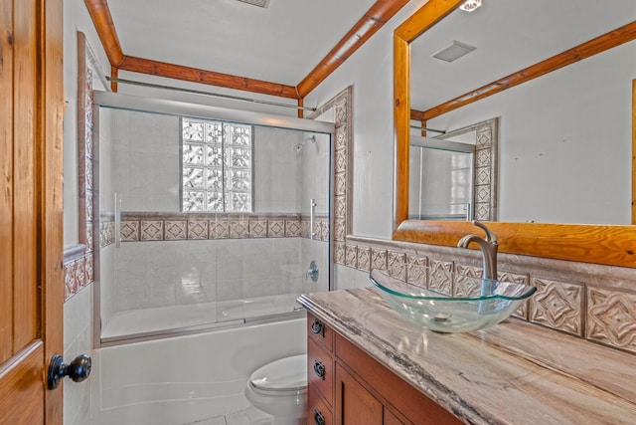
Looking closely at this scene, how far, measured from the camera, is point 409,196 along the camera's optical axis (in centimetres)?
159

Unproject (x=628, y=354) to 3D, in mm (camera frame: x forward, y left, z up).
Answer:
(782, -780, -357)

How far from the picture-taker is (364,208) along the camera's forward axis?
1983mm

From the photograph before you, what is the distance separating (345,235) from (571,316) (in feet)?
4.59

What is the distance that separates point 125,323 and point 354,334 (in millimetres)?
1701

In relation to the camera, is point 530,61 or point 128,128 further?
point 128,128

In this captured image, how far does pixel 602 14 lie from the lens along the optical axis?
879 mm

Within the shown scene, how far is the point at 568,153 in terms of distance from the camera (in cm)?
95

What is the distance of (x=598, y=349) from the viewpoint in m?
0.81

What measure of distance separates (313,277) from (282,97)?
1.66 metres

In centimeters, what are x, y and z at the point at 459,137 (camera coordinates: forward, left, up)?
(133, -61, 32)

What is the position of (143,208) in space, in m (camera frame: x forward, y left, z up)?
(2.35, 1.31, 0.03)

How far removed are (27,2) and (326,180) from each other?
1958 mm

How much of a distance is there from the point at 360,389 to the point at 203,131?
2053 mm

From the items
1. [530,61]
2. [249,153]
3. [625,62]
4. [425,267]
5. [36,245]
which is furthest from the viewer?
[249,153]

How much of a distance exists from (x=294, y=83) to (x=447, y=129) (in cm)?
180

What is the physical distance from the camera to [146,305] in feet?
7.53

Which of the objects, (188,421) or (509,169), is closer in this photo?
(509,169)

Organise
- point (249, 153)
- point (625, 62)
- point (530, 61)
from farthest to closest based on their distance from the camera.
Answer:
point (249, 153) > point (530, 61) > point (625, 62)

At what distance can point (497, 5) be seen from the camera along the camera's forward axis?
1.16 m

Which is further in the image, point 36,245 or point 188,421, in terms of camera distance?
point 188,421

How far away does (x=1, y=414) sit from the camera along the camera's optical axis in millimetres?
501

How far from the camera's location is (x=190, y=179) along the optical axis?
249 cm
